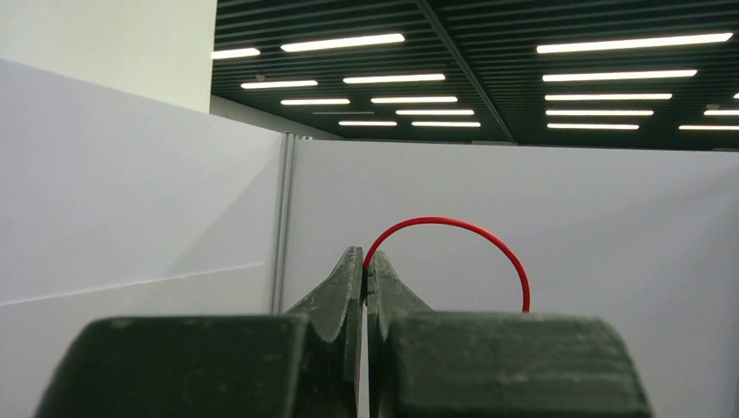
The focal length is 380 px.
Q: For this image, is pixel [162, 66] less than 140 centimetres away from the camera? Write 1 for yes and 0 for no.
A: 1
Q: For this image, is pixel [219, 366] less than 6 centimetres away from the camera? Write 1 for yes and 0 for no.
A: 1
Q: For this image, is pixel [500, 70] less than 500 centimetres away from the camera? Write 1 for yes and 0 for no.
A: 1
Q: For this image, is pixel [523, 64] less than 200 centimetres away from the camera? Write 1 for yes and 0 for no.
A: 0
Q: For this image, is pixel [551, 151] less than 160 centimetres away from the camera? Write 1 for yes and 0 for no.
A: 1
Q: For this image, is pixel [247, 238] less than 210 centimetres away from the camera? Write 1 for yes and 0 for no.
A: 1
